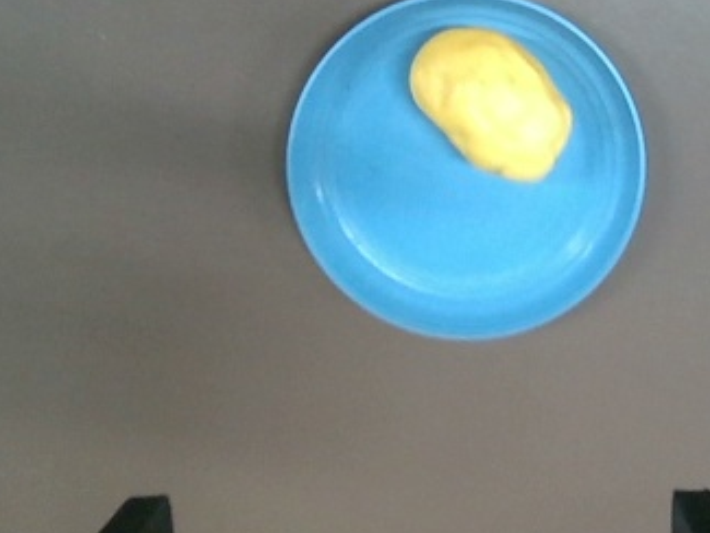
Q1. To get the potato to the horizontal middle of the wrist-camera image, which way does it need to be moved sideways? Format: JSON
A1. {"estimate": "left"}

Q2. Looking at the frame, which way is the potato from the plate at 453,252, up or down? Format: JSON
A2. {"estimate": "up"}

